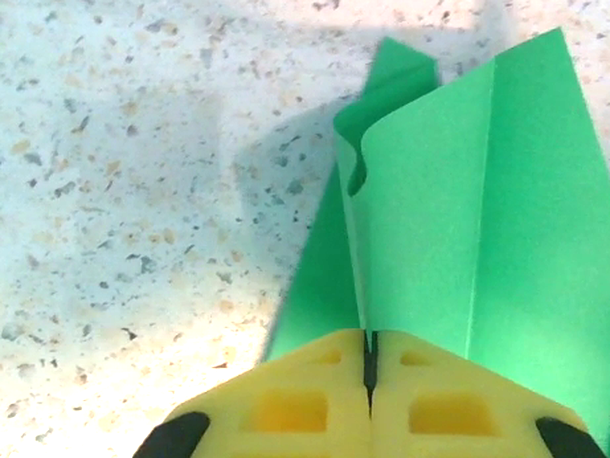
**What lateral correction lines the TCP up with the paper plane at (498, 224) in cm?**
Close to 3.3 centimetres right.

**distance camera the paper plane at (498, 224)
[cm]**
About 13.6 centimetres from the camera.

